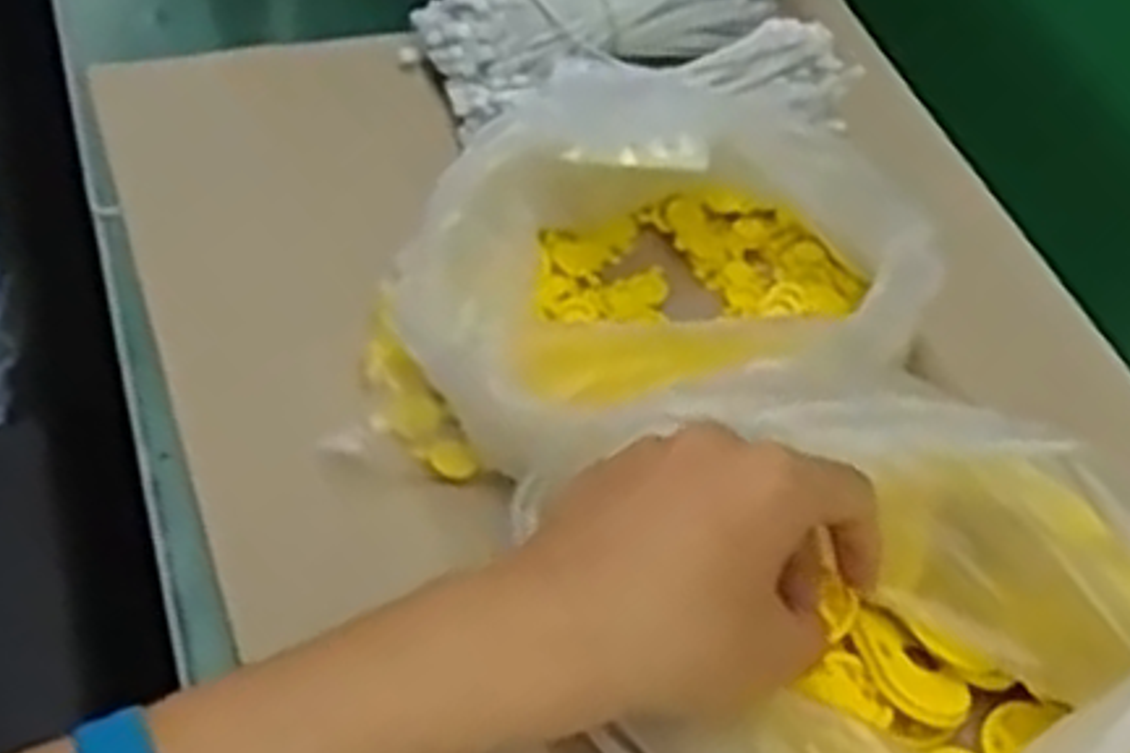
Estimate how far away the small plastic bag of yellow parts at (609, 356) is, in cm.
63.1
